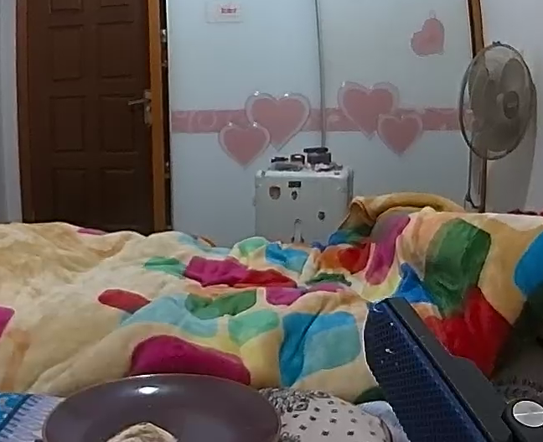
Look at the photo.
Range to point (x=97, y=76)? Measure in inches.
Approximately 107.5 in.
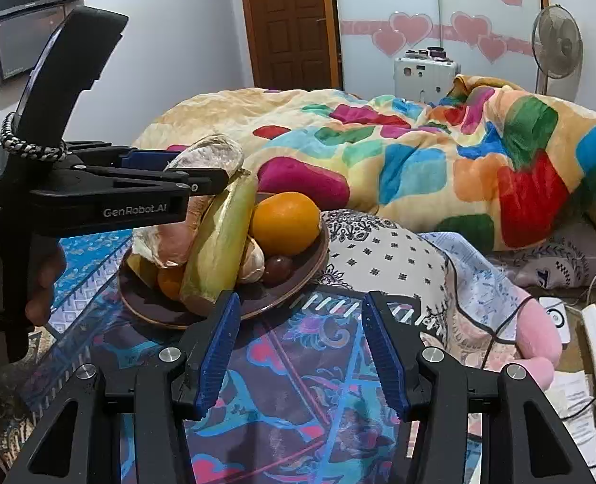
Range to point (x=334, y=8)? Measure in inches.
Approximately 58.1 in.
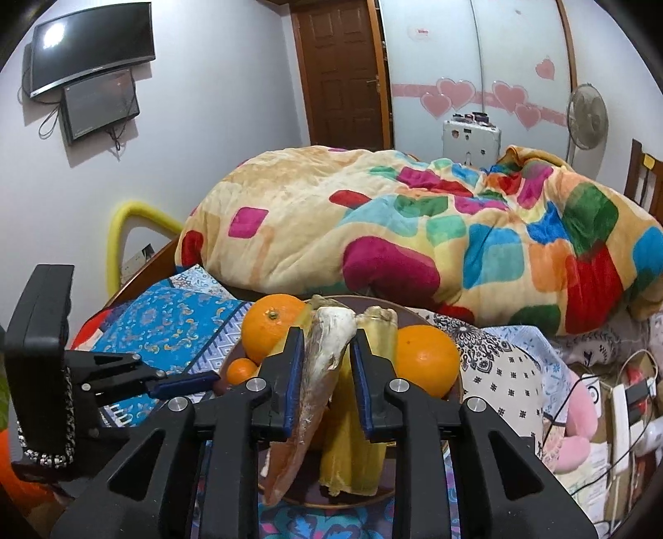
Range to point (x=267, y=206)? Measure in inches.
Approximately 22.4 in.
